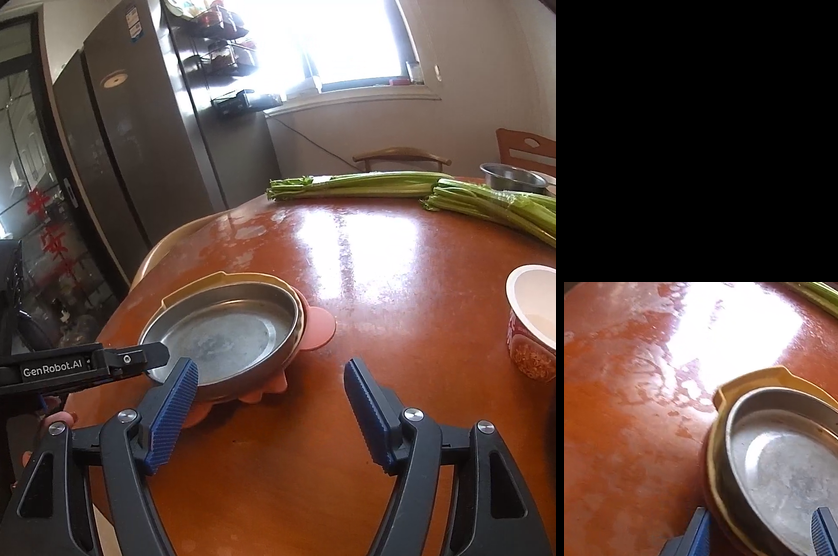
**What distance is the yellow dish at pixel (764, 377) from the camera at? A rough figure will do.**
about 7 inches

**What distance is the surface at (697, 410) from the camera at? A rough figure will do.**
about 8 inches

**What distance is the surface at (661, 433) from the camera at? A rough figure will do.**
about 7 inches

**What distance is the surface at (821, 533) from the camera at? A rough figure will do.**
about 4 inches

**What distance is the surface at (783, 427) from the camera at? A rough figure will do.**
about 7 inches

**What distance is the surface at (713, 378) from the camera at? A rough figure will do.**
about 9 inches

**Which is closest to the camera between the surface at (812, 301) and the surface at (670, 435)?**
the surface at (670, 435)

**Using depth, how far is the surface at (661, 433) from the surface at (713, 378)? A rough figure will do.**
about 3 inches

